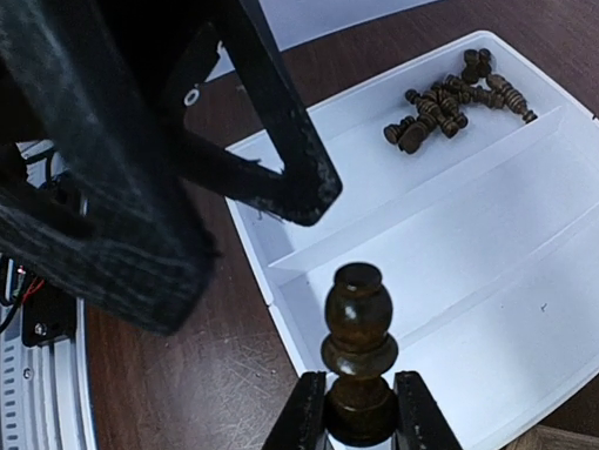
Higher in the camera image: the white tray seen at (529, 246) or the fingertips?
The white tray seen at (529, 246).

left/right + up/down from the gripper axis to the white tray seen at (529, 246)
Right by 120 mm / down by 59 mm.

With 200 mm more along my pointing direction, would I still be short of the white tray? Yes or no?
No.

